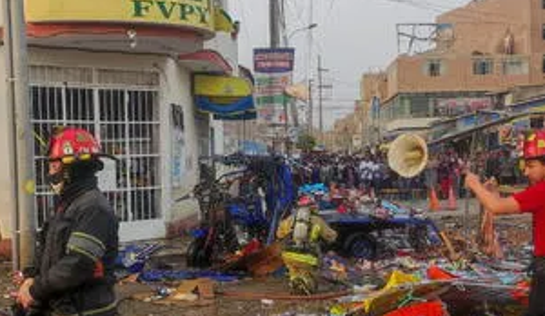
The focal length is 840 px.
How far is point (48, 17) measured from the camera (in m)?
12.5

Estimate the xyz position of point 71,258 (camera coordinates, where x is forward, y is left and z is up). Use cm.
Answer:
(411, 100, -50)

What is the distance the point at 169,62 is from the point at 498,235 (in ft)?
22.8

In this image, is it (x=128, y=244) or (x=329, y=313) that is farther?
(x=128, y=244)

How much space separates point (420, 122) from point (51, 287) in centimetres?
5225

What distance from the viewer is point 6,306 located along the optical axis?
9.35 metres

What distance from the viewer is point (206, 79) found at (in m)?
18.2

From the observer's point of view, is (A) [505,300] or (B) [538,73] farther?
(B) [538,73]

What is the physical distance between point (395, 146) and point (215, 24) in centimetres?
623

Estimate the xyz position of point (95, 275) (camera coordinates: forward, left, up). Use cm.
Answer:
(425, 91, -60)

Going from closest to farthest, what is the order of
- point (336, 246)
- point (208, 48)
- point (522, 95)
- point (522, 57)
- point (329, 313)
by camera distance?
point (329, 313) → point (336, 246) → point (208, 48) → point (522, 95) → point (522, 57)

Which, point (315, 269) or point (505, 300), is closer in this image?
point (505, 300)

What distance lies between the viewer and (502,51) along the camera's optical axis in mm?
79313

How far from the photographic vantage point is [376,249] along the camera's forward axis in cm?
1279

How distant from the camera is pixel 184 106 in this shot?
56.3 feet

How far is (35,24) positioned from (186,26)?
236cm

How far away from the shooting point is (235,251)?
11.7 metres

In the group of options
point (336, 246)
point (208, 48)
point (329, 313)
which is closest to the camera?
point (329, 313)

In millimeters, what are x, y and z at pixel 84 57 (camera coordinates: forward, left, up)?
(13986, 3153, 1685)

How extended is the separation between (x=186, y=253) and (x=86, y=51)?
3836mm

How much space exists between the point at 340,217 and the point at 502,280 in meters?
5.57

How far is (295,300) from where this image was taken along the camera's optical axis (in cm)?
945

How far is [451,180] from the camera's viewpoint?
26030 millimetres
